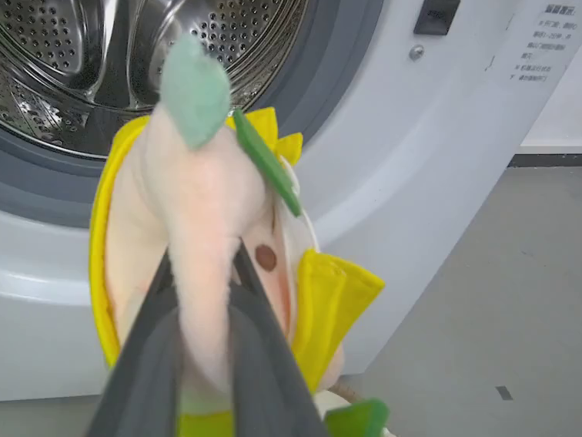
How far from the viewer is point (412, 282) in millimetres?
413

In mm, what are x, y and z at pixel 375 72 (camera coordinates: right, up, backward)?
(54, 96, -263)

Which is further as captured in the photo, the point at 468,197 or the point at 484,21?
the point at 468,197

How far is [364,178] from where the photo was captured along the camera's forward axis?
1.049 feet

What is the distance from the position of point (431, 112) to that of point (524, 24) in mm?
72

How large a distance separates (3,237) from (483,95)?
0.374 metres

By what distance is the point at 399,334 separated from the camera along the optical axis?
65.5cm

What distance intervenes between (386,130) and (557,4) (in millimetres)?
117

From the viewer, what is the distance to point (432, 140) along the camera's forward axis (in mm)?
295

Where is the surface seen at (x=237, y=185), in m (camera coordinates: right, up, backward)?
(-0.013, 0.008, -0.093)

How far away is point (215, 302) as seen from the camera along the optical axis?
7.8cm

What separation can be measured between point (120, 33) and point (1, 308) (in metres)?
0.447

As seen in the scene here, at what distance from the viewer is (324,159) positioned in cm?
30.2

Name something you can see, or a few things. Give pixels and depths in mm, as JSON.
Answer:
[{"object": "open steel drum", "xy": [71, 31], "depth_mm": 516}]

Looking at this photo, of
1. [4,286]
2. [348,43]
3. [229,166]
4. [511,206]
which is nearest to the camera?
[229,166]

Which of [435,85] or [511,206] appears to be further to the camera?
[511,206]

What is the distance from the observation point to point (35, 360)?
14.36 inches

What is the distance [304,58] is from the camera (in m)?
0.262
